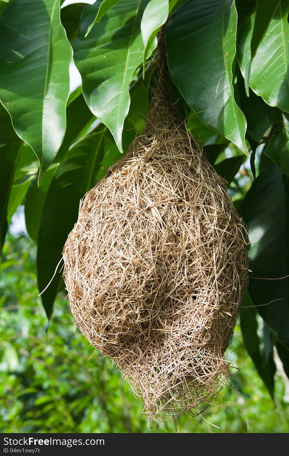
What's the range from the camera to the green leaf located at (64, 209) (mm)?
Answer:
517 mm
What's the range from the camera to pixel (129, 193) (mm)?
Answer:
426 mm
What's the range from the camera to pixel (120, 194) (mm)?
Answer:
428 mm
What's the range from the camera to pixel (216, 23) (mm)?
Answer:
426 mm
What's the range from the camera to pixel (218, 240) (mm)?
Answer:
422 mm
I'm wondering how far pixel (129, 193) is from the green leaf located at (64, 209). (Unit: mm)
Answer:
105 mm
